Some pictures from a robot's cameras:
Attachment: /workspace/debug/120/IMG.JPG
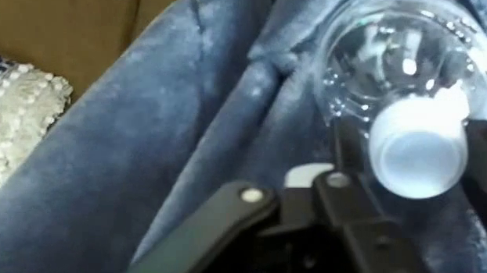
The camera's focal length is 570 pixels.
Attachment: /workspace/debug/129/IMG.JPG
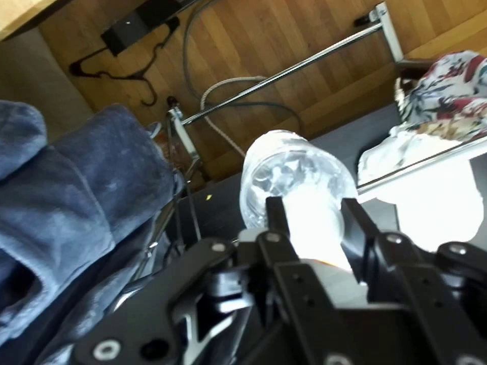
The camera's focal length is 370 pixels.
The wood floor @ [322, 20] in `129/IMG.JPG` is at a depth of 1199mm.
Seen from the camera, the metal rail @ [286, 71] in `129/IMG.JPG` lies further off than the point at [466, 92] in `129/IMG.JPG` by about 557mm.
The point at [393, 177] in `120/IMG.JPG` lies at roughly 157mm from the camera.
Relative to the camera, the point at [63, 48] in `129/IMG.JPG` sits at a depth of 1227mm.
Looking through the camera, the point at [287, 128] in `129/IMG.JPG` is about 1297mm away.
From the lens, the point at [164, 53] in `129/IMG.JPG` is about 1230mm away.
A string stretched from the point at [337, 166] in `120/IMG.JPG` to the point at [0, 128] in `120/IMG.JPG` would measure 1028mm.
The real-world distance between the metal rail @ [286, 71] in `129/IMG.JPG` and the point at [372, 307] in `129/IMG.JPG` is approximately 1101mm.
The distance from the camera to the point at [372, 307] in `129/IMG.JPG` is 99mm.
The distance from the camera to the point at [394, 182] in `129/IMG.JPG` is 461mm.
